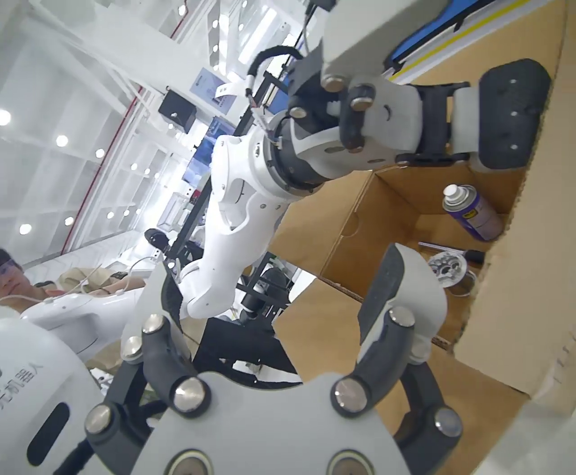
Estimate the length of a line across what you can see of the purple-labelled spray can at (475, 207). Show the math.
True size ≈ 4.1 cm
Endpoints: (460, 223), (484, 199)
Size in the image = √((484 − 460)² + (223 − 199)²) = 34 px
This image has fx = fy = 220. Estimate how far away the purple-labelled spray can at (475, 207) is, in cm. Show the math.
Depth = focal length × true size ÷ size in the image = 220 × 4.1 ÷ 34 = 26.5 cm
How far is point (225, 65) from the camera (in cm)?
455.5
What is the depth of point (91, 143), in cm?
387.3
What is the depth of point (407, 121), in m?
0.129
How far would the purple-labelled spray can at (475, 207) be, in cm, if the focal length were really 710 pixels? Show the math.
Depth = focal length × true size ÷ size in the image = 710 × 4.1 ÷ 34 = 85.6 cm
